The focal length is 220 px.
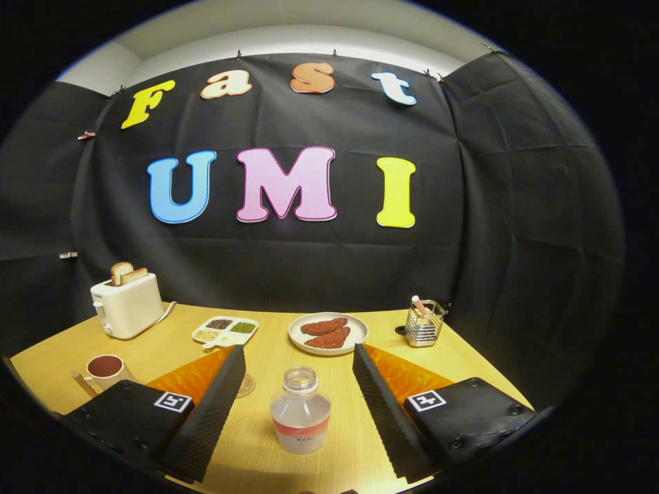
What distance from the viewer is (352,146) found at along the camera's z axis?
0.759 m

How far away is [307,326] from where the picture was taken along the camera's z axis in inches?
21.72

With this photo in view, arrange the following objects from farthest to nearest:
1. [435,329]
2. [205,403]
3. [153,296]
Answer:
[153,296]
[435,329]
[205,403]

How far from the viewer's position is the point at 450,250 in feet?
2.727

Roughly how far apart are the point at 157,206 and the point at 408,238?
0.982m

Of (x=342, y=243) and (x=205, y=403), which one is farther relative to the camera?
(x=342, y=243)

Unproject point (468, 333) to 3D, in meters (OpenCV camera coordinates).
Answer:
(0.605, 0.403, 0.757)

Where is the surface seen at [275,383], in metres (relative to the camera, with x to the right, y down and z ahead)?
(-0.090, 0.281, 0.326)

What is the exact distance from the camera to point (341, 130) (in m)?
0.751

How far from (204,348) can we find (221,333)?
0.075 m

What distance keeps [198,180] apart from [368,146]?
65.5 cm

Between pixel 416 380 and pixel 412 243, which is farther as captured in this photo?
pixel 412 243

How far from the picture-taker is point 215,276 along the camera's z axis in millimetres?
734

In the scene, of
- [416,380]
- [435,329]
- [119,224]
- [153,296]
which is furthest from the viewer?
[119,224]

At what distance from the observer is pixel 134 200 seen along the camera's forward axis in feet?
2.180

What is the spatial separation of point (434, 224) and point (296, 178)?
55.4 centimetres

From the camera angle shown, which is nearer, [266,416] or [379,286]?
[266,416]

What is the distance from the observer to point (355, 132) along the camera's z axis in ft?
2.487

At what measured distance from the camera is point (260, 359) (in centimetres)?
39.7

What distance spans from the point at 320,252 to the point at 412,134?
0.681 m

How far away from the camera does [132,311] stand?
395 mm

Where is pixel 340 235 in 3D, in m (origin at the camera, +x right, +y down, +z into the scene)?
(0.039, -0.045, 0.773)
